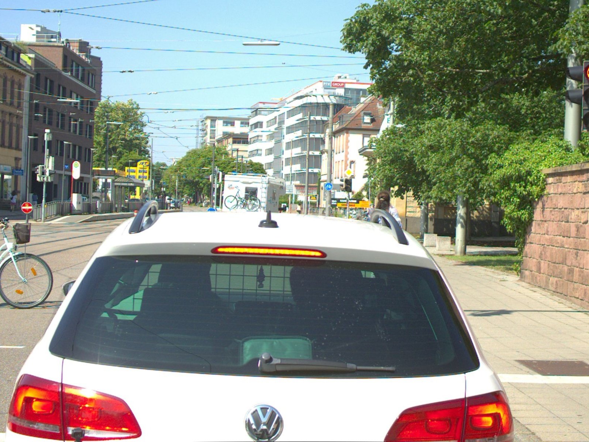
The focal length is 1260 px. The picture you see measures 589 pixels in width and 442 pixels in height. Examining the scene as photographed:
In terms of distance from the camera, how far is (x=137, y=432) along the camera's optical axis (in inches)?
143

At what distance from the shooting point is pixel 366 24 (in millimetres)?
27670

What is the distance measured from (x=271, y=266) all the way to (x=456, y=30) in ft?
72.5

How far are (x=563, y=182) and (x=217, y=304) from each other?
17592 mm

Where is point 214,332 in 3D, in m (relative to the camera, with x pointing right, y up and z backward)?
(-0.23, -0.32, -3.64)

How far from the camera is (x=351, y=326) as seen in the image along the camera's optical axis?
12.6 feet

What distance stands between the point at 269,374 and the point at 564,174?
57.3ft

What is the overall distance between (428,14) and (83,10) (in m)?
7.46

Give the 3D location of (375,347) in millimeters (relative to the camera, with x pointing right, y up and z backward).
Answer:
(240, -370, -3728)

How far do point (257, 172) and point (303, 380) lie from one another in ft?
199

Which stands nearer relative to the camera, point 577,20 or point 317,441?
point 317,441

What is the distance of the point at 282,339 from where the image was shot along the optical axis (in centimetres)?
370

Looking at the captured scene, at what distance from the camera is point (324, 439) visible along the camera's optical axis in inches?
143

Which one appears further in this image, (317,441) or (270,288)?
(270,288)

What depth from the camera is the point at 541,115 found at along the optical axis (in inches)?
1586

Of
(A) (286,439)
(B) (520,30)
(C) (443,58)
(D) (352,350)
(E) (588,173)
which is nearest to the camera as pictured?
(A) (286,439)

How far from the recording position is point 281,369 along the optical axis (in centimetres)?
372

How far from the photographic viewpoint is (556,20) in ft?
85.2

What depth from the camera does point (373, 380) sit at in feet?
12.0

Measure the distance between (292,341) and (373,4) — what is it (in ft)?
81.8

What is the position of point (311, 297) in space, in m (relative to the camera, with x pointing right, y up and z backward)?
(0.05, -0.23, -3.86)

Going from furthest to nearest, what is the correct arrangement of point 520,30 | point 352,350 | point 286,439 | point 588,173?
point 520,30 > point 588,173 > point 352,350 > point 286,439
